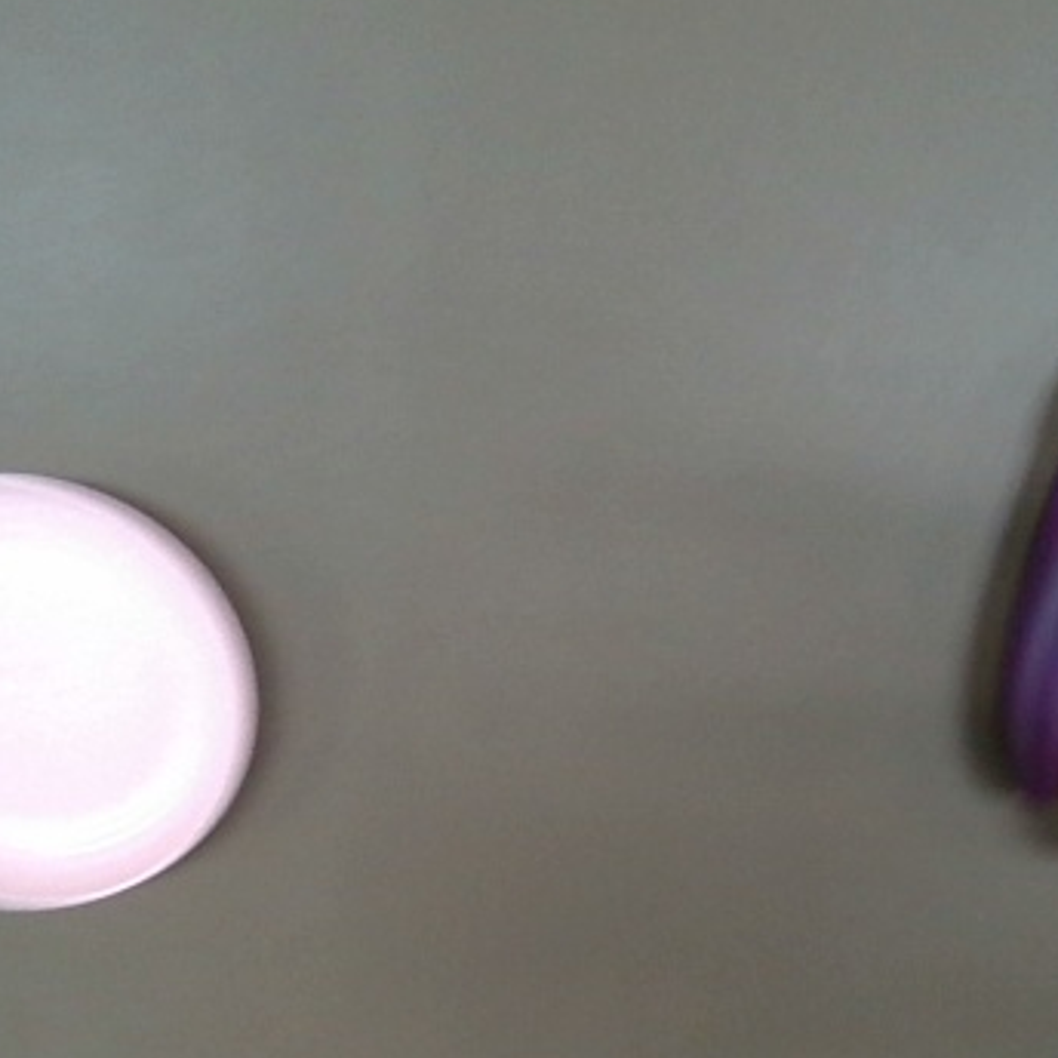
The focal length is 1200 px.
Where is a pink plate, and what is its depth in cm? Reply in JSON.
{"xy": [4, 675], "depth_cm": 53.6}
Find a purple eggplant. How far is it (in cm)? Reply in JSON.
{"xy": [1056, 625], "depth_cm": 57.9}
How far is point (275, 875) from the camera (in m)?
0.588
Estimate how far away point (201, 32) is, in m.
0.482
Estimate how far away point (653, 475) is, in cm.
56.2
